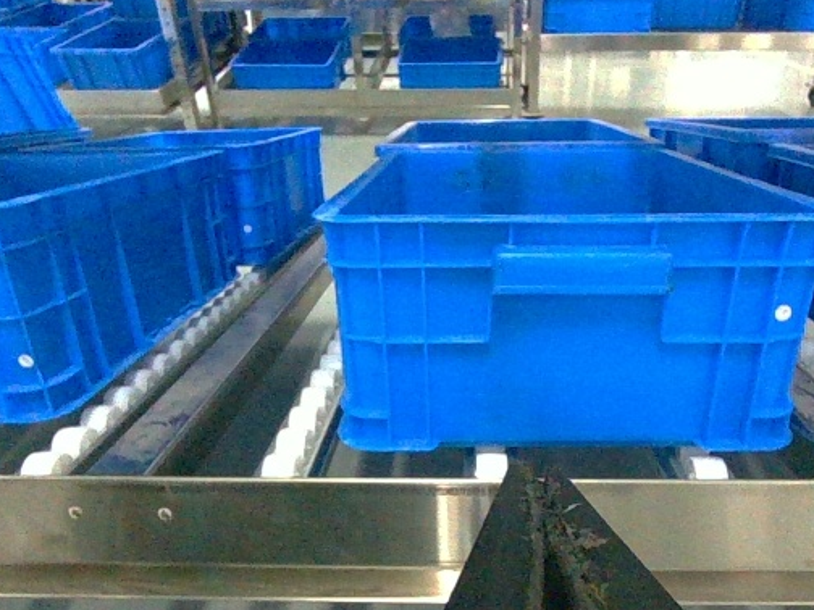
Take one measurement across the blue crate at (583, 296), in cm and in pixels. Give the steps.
Real size ≈ 29.5 cm
Opposite edges: (338, 296), (809, 296)
Size in the image = 809 - 338 = 471 px
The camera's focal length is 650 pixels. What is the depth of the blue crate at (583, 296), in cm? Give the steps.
Depth = focal length · real size / size in the image = 650 · 29.5 / 471 = 40.7 cm
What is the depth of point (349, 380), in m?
0.428
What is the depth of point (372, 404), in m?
0.435
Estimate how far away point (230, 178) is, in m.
0.853
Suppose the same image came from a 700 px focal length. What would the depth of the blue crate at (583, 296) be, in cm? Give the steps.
Depth = focal length · real size / size in the image = 700 · 29.5 / 471 = 43.8 cm
